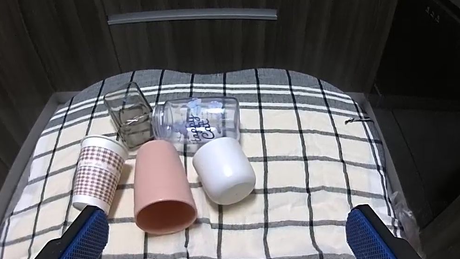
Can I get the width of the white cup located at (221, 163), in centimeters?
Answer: It measures about 6.3 cm.
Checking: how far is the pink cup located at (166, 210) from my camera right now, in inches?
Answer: It's roughly 13.7 in from the lens.
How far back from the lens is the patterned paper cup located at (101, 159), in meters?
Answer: Looks like 0.350 m.
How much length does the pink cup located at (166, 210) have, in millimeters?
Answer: Best guess, 121 mm.
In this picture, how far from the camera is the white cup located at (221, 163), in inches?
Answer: Around 13.5 in.
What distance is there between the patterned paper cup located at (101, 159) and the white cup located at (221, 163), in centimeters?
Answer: Roughly 15.7 cm.
